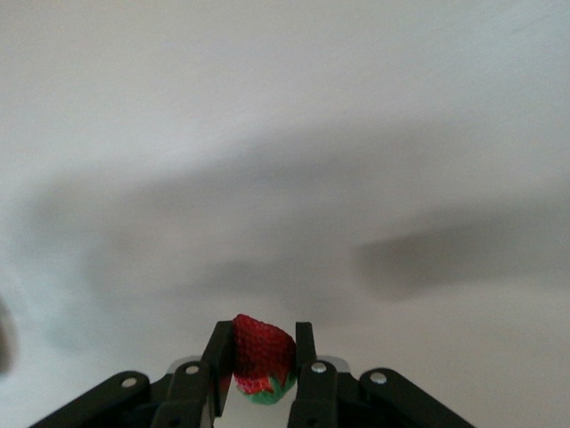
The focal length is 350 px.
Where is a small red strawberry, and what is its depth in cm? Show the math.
Position in the image: (264, 370)
Opposite edges: (264, 323), (264, 403)
Size in the image = 403 - 323 = 80 px
Actual size: about 3.2 cm
Distance from the camera = focal length * actual size / size in the image = 350 * 3.2 / 80 = 14.0 cm
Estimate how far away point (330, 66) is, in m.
0.182
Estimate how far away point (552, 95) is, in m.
0.152
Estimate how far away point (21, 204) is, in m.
0.320
